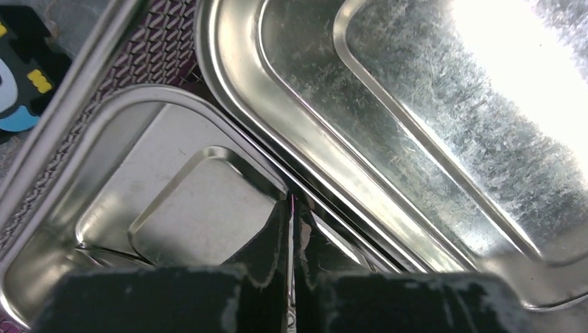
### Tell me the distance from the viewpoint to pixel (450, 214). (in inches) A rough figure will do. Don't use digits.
six inches

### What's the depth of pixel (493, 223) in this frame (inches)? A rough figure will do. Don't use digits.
six inches

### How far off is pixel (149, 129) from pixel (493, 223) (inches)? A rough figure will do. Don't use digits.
seven inches

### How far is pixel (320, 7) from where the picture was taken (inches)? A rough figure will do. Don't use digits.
five inches

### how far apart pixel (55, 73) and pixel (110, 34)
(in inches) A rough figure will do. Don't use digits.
four inches

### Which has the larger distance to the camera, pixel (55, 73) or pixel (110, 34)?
pixel (55, 73)

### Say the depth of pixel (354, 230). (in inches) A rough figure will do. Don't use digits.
five inches

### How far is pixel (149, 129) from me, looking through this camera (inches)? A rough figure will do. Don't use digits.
six inches

